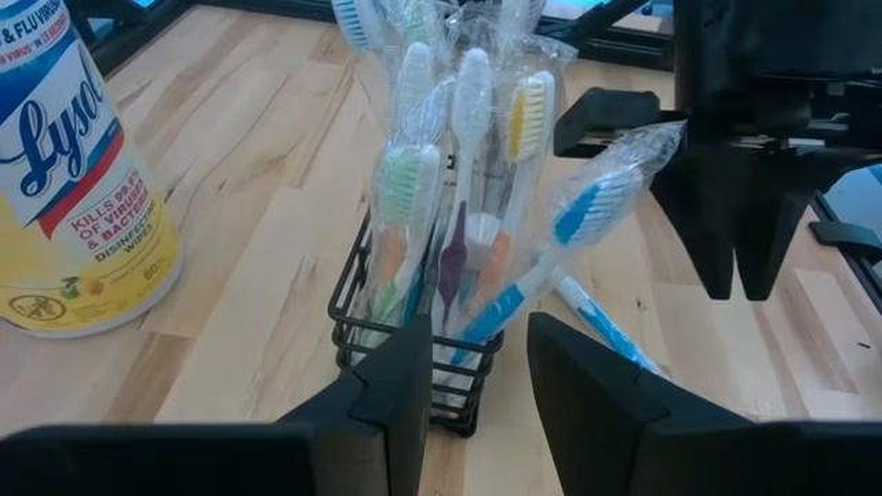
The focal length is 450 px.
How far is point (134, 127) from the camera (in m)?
0.410
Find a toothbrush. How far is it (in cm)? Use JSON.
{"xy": [473, 94], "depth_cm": 15.2}
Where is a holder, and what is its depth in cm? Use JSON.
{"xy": [455, 418], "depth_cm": 24.8}
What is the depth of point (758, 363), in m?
0.309
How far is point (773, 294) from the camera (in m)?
0.351
